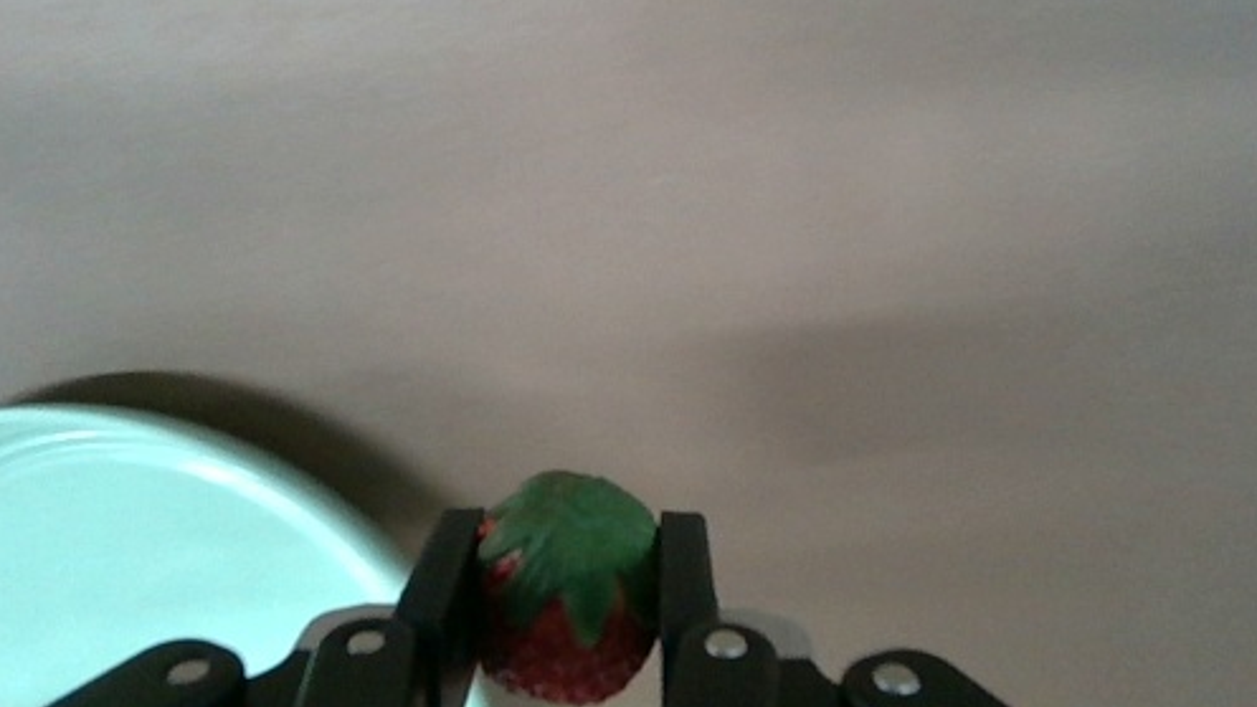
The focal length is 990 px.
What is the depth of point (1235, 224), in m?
0.21
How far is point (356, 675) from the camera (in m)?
0.11
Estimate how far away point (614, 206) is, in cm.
22.4
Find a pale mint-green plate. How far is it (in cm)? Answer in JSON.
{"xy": [1, 551], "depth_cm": 26.5}
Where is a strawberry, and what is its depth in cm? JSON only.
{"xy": [568, 546], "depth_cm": 14.1}
